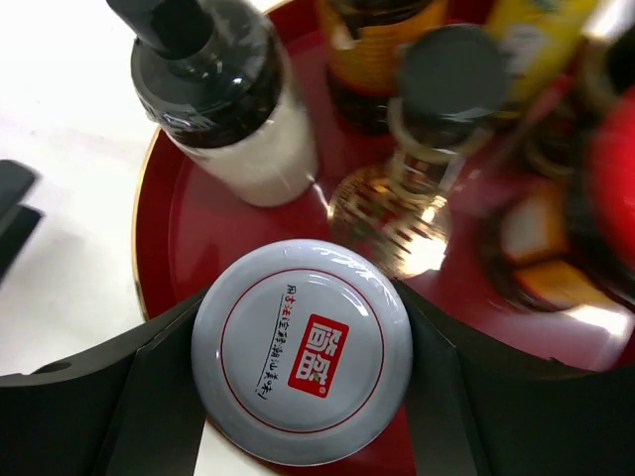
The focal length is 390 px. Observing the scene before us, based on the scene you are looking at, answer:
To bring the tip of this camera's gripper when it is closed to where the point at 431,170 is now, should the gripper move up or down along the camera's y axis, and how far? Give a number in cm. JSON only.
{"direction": "up", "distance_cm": 5.2}

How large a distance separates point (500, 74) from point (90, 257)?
0.849 feet

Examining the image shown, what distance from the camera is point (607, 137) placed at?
0.326 ft

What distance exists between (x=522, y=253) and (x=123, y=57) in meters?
0.295

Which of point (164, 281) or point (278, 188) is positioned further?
point (164, 281)

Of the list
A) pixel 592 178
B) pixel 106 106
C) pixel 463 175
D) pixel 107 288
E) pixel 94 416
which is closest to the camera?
pixel 94 416

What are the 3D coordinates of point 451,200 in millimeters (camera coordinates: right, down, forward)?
(79, -24, 231)

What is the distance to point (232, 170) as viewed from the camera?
0.596 ft

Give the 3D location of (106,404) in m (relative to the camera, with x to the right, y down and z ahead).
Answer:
(-0.037, 0.029, 0.068)

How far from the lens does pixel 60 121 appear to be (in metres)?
0.282

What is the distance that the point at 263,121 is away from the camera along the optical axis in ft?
0.519

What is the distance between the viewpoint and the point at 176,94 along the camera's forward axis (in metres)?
0.139

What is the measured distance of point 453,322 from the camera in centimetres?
10.0

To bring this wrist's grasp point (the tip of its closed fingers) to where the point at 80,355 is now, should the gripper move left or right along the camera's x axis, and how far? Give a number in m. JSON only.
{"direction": "left", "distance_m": 0.047}

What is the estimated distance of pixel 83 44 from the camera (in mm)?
291

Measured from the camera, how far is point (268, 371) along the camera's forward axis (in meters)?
0.101

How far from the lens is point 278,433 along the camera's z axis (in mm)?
98

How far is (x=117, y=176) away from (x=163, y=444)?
22.4cm

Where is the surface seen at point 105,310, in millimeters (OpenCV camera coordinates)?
(-138, 45, 251)

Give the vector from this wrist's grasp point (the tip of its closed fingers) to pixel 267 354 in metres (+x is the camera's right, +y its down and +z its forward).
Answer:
(-0.009, 0.010, -0.047)

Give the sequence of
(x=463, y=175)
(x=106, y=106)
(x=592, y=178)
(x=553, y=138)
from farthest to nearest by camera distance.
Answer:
(x=106, y=106), (x=463, y=175), (x=553, y=138), (x=592, y=178)

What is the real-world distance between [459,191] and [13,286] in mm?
301

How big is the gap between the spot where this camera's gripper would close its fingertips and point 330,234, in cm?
9.1

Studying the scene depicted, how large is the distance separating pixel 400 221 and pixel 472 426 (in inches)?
6.76

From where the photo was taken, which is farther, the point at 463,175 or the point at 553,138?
the point at 463,175

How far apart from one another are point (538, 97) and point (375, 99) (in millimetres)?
85
